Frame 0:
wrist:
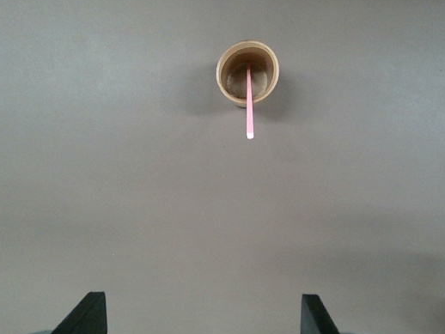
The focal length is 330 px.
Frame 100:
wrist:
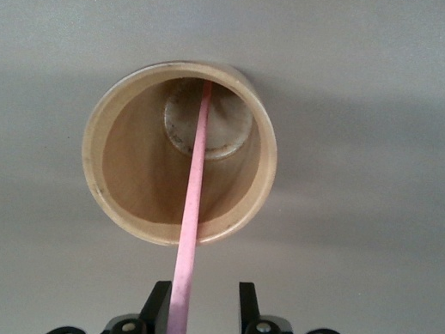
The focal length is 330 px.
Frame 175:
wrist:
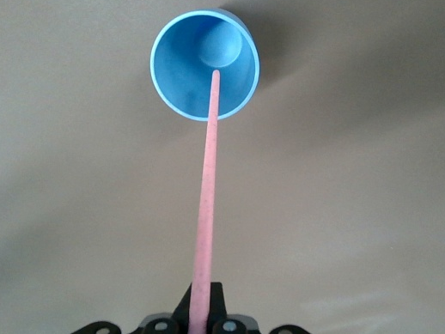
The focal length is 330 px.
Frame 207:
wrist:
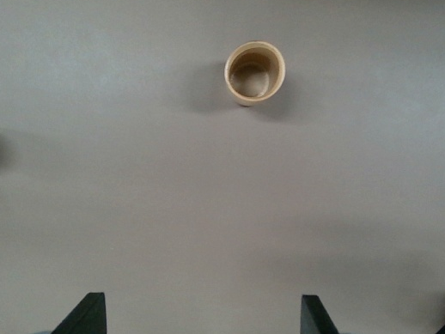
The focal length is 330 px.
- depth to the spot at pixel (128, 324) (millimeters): 641
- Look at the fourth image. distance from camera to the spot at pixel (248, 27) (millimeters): 571
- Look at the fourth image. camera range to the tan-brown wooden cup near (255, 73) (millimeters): 569
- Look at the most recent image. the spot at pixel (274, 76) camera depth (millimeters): 516
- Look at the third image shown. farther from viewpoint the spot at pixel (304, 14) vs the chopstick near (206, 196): spot at pixel (304, 14)
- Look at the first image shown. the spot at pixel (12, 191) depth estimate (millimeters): 613
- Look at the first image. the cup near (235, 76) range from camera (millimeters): 554
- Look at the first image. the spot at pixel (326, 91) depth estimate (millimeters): 557
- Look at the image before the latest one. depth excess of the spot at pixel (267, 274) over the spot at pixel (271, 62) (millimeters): 151
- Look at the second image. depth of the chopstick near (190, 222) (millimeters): 150
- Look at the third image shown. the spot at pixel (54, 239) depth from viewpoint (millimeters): 481
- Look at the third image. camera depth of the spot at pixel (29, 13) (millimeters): 331
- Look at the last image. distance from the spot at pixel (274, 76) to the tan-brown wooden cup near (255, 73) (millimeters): 62
